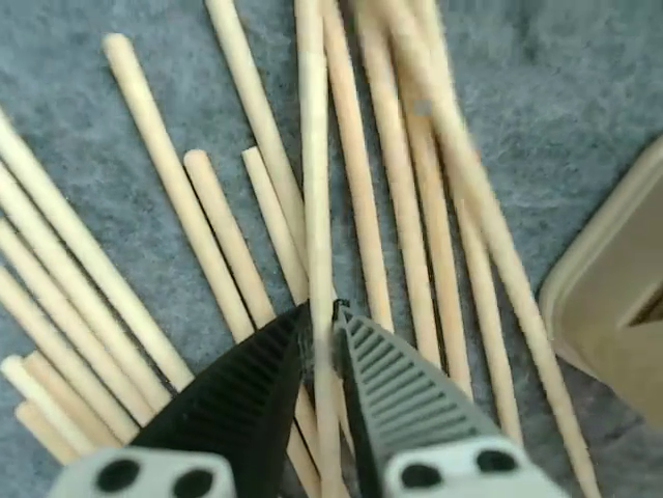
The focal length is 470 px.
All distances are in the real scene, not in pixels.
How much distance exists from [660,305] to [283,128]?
0.294 ft

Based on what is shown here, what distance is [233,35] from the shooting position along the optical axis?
0.10m

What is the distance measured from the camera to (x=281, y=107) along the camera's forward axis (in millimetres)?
109

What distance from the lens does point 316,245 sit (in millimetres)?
113

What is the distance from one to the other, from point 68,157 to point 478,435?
4.15 inches

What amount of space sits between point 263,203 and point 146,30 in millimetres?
45

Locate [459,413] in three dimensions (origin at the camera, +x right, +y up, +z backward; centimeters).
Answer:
(2.3, -3.0, -8.5)

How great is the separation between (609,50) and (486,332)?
7.5 centimetres

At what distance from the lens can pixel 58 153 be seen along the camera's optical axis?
4.30 inches

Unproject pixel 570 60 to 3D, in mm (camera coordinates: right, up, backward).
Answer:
(56, 44, -111)

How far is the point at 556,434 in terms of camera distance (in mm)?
143

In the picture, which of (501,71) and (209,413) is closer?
(209,413)

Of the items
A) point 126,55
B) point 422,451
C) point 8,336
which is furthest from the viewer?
point 8,336

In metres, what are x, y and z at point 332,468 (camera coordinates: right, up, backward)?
(0.000, -0.062, -0.134)

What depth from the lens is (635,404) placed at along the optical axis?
0.10m

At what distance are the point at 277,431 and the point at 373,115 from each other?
0.240 feet

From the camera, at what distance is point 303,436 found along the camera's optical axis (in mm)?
137

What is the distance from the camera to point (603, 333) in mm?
107

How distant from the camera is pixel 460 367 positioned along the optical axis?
0.13 meters

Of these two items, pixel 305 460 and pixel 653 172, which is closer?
pixel 653 172

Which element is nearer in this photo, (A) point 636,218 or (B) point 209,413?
(B) point 209,413

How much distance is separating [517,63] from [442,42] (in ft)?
0.06

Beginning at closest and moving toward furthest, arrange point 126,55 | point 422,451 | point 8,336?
point 422,451 → point 126,55 → point 8,336
